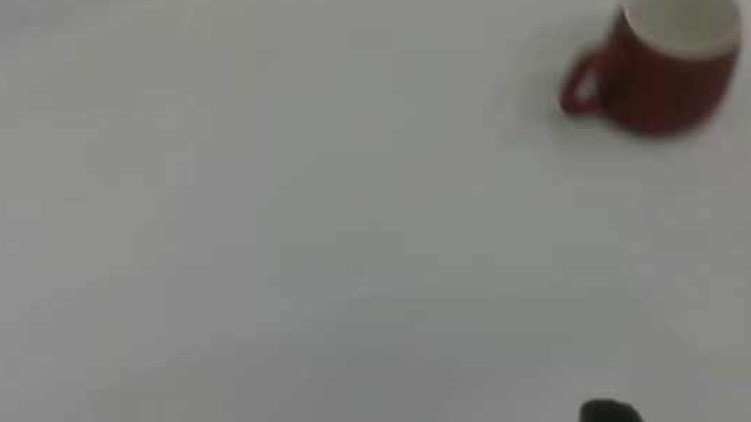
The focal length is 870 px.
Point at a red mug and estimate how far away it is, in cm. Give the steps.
Location: (662, 70)
Opposite edges: (614, 26), (715, 107)
Size in pixels = √((715 - 614)² + (107 - 26)²) = 129 px
Real size ≈ 9.0 cm
Distance from the camera = focal length · real size / size in pixels = 870 · 9.0 / 129 = 60.7 cm
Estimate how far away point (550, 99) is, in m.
0.636
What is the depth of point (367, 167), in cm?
60.4
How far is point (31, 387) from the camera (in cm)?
51.8
